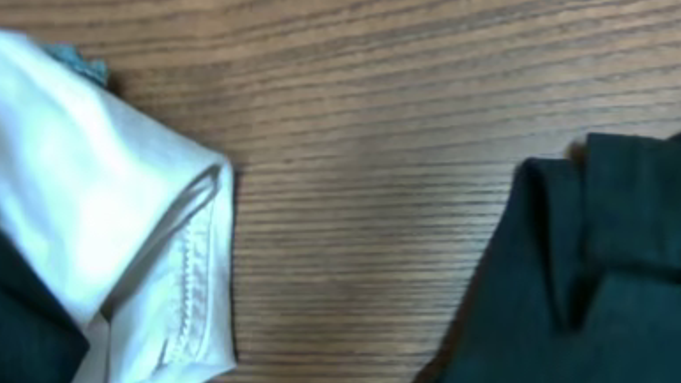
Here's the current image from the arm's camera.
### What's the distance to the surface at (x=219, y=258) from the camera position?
The surface at (x=219, y=258) sits about 19.3 cm away.

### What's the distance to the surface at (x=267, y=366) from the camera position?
The surface at (x=267, y=366) sits about 19.0 cm away.

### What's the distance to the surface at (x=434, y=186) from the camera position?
The surface at (x=434, y=186) sits about 19.1 cm away.

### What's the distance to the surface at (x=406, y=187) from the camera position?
The surface at (x=406, y=187) sits about 19.3 cm away.

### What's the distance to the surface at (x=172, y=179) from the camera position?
The surface at (x=172, y=179) sits about 16.9 cm away.

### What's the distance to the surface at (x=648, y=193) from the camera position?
The surface at (x=648, y=193) sits about 16.7 cm away.

